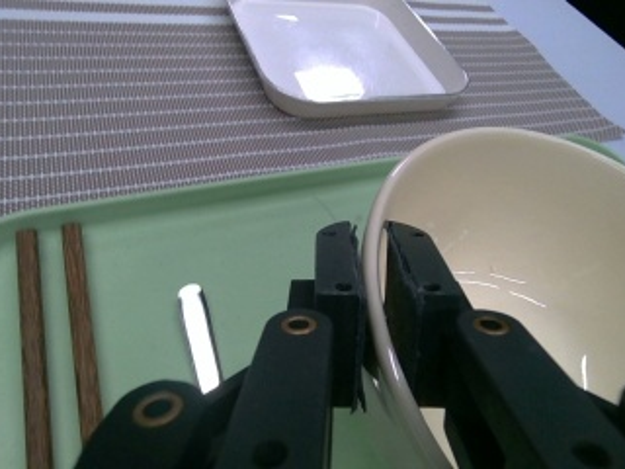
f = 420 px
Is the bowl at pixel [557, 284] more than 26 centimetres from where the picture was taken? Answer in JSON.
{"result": false}
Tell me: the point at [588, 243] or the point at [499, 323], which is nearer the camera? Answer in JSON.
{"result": "point at [499, 323]"}
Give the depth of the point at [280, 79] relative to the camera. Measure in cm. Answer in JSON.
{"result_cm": 26.6}
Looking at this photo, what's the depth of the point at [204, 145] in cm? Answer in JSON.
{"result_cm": 22.1}
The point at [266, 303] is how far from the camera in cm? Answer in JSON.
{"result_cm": 17.3}
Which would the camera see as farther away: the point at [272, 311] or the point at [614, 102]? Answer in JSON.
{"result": "point at [614, 102]"}
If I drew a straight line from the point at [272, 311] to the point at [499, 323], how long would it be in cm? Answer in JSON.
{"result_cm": 11.8}
